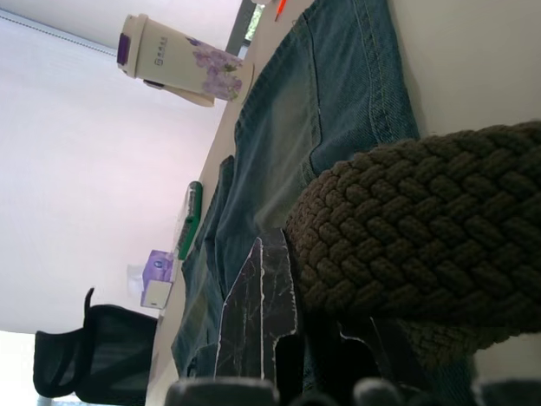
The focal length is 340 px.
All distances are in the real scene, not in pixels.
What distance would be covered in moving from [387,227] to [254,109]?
1.220ft

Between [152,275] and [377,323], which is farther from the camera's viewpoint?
[152,275]

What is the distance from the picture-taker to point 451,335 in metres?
0.07

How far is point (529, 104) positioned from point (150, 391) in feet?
2.98

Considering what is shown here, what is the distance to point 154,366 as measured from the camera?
815mm

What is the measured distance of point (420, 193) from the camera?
0.06 metres

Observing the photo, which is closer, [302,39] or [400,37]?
[400,37]

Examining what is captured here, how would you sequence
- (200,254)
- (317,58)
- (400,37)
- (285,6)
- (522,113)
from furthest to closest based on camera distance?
1. (200,254)
2. (285,6)
3. (317,58)
4. (400,37)
5. (522,113)

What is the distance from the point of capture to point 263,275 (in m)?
0.07

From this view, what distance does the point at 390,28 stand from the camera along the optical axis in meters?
0.18

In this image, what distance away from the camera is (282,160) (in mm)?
305

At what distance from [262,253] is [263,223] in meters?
0.22

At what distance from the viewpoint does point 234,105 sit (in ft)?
1.91

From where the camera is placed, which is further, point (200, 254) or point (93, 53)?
point (93, 53)

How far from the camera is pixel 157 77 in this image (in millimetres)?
480

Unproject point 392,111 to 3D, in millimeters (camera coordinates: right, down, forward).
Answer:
(60, -45, 166)

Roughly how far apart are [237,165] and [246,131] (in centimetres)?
4.5

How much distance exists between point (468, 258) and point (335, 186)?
27 mm

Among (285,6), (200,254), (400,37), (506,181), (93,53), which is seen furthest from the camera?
(93,53)

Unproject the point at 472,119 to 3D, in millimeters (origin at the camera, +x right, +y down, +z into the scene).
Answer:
(77, -32, 128)

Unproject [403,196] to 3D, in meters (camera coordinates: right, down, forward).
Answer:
(0.025, -0.001, 0.063)

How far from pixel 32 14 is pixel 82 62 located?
13.1cm

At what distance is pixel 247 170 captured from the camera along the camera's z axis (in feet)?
1.23
